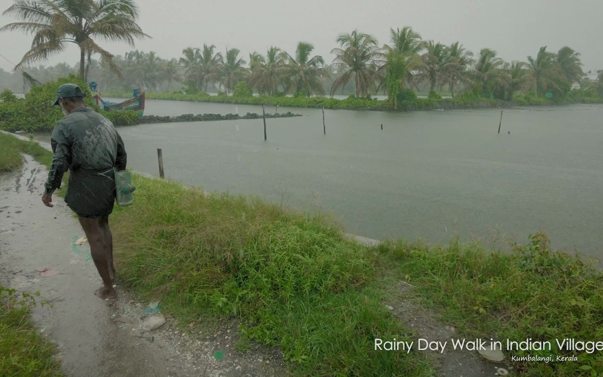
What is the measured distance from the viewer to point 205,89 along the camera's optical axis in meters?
54.2

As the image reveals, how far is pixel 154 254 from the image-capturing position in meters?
3.36

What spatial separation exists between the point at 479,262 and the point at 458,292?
1.71 feet

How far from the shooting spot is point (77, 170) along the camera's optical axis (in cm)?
292

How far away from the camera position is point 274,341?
8.30 feet

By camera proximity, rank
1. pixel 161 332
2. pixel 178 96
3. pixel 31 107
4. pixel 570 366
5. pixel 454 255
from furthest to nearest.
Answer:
1. pixel 178 96
2. pixel 31 107
3. pixel 454 255
4. pixel 161 332
5. pixel 570 366

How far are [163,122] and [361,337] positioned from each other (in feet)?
73.6

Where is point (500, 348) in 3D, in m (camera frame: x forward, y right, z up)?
(2.46, 1.23, -0.99)

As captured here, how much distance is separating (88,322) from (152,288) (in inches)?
20.0

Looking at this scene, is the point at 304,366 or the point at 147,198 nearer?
the point at 304,366

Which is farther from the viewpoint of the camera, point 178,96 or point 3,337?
point 178,96

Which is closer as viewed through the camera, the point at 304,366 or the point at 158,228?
the point at 304,366

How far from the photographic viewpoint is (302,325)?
8.52 ft

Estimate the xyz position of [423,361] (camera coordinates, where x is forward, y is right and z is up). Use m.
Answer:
(2.32, 0.71, -1.01)

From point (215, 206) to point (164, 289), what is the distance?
4.74 feet

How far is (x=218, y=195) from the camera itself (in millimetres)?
5371

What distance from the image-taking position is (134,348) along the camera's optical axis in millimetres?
2543

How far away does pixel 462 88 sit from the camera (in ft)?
150

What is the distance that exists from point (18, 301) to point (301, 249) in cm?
218

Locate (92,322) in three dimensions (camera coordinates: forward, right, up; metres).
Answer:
(2.78, -1.46, -0.94)

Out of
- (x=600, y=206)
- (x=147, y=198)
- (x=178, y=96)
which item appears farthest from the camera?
(x=178, y=96)

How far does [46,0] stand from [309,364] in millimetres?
20373

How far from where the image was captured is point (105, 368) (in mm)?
2354
